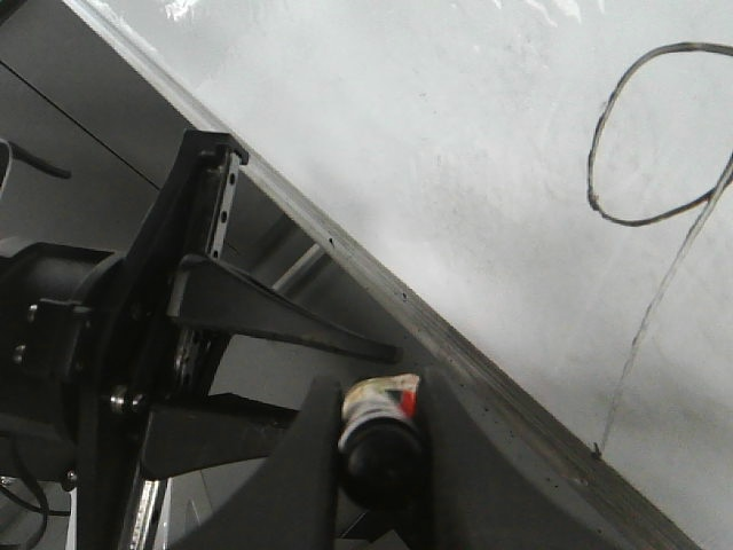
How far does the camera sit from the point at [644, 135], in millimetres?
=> 190 mm
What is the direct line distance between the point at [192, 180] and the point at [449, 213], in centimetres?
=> 11.7 cm
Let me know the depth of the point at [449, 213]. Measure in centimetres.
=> 26.1 cm
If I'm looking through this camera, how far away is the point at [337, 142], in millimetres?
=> 314 mm
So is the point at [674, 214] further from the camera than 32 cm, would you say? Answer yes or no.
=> no
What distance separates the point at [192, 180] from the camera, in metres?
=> 0.201 m
